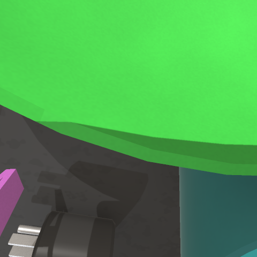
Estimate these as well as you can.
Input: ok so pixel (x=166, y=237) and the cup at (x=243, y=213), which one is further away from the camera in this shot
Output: pixel (x=166, y=237)
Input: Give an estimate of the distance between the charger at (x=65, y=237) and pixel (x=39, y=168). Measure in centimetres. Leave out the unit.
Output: 4.4
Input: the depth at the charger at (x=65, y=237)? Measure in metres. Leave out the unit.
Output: 0.140
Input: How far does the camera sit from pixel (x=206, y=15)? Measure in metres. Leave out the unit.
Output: 0.074
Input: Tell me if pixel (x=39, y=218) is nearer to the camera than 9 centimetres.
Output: No
